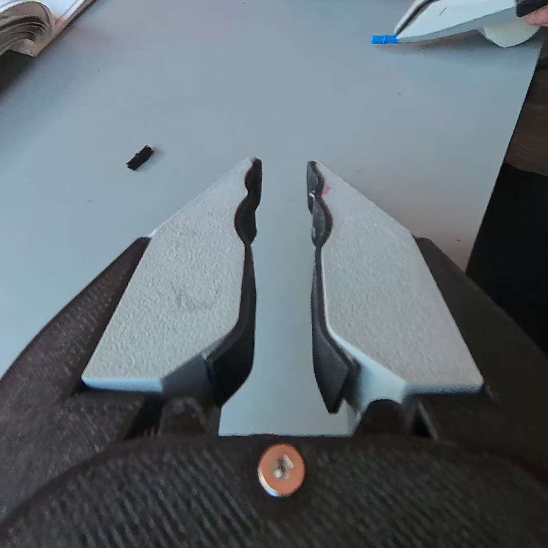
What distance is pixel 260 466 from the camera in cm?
5.7

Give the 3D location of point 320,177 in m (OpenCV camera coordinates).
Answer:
(0.015, -0.032, 0.115)

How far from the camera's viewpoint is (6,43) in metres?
0.229

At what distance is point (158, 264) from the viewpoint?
89 mm

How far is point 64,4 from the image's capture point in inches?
10.21

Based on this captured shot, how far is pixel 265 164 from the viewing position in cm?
20.3

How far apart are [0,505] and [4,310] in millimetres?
157

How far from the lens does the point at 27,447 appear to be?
0.063 m

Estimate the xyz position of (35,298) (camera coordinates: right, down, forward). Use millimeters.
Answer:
(-109, 7, 188)

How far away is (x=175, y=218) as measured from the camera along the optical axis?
0.330 feet

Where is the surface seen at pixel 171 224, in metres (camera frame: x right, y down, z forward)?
(-0.026, -0.014, 0.099)

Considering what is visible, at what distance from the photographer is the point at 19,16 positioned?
228 mm

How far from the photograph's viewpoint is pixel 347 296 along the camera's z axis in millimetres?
81
